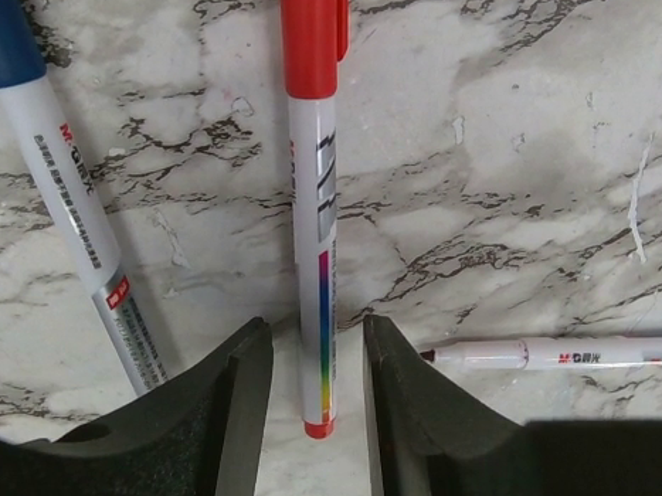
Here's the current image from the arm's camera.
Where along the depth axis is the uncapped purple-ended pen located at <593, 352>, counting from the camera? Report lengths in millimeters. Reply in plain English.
Along the camera's viewing axis, the uncapped purple-ended pen located at <593, 352> is 170 mm out.
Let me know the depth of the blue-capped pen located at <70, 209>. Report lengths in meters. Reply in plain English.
From the lens, the blue-capped pen located at <70, 209> is about 0.114 m away.
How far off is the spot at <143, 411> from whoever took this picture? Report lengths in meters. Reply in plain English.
Along the camera's viewing axis, the spot at <143, 411> is 0.084 m out.
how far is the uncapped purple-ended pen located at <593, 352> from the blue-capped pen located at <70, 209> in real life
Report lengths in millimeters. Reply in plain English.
Straight-line distance, the blue-capped pen located at <70, 209> to the uncapped purple-ended pen located at <593, 352>: 151 mm.
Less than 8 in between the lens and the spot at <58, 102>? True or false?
True.
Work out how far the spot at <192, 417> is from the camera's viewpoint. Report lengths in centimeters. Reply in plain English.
The camera sees the spot at <192, 417> at a depth of 8.1 cm.
